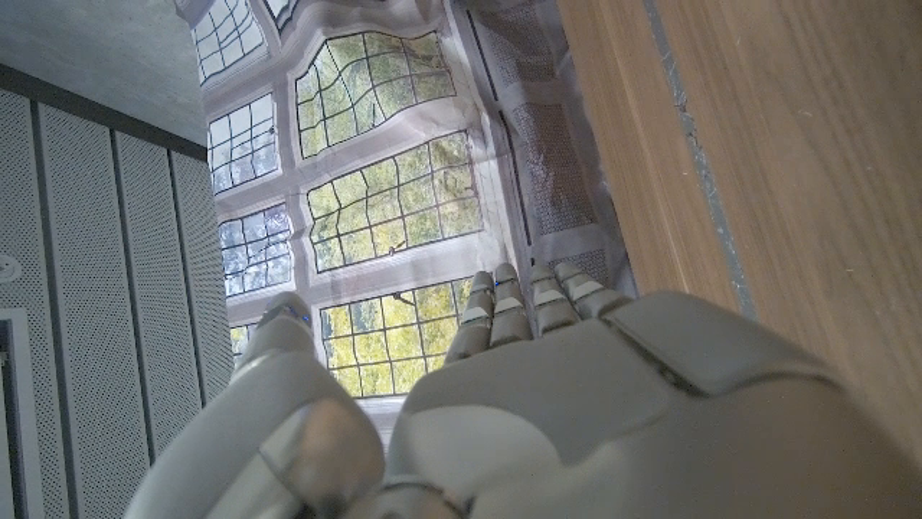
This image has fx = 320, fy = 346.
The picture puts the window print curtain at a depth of 0.590 metres.
